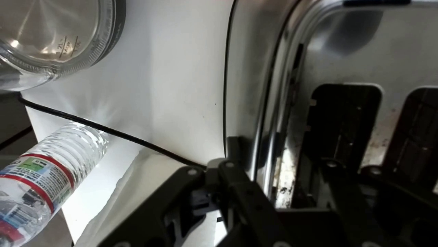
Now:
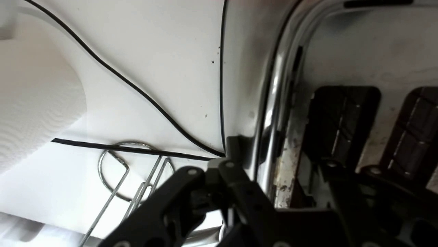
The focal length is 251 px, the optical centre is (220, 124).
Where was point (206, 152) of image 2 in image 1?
hidden
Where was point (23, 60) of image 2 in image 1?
hidden
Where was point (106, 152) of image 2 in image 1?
hidden
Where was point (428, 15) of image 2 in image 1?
moved
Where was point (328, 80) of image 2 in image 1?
moved
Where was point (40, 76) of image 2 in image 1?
hidden
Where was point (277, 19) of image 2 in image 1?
moved
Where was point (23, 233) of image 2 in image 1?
out of view
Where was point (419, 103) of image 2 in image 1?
moved
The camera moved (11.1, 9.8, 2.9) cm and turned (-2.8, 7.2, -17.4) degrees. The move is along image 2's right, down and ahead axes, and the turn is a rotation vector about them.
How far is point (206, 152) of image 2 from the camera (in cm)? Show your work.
Same point in image 1: hidden, so can't triangulate
Depth by eye ~ 37.7 cm
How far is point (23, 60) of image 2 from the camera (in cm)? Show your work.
Same point in image 1: hidden, so can't triangulate
Depth by eye ~ 29.0 cm
